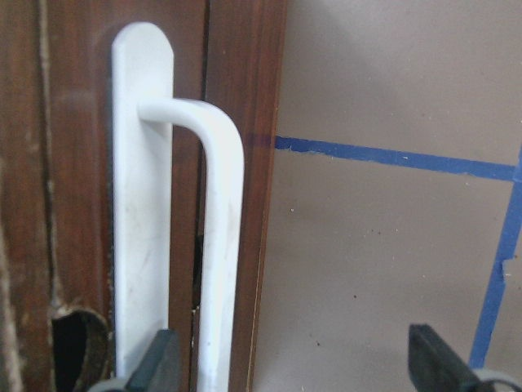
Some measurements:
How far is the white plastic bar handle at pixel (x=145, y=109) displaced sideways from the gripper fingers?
left by 46 mm
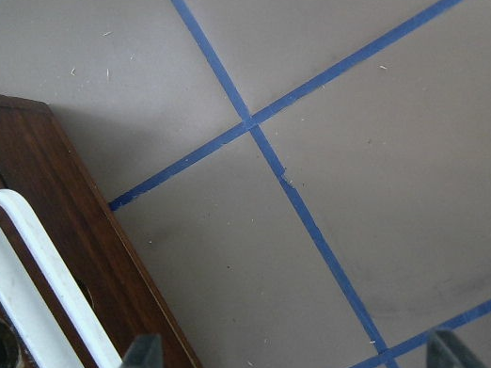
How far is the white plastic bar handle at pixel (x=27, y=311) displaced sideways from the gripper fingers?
left by 152 mm
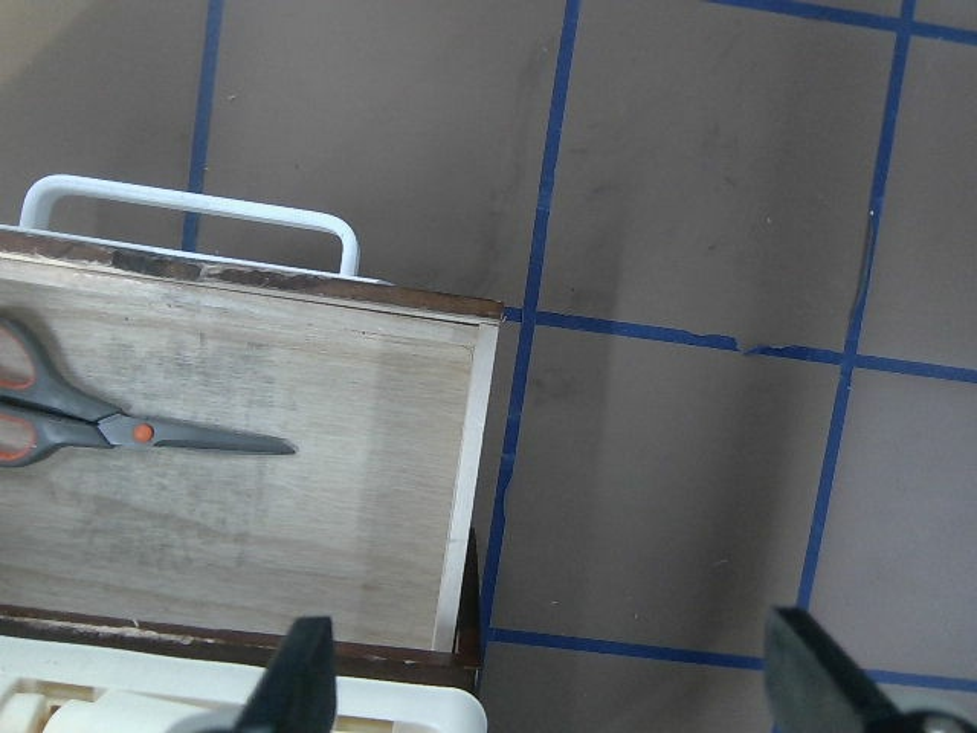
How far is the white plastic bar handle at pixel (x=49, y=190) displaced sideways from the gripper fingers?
left by 232 mm
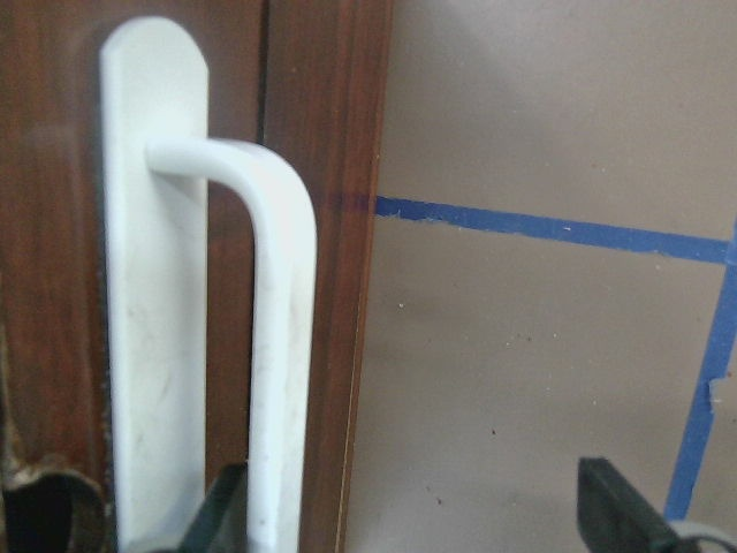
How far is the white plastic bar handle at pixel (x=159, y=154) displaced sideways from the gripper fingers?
left by 51 mm
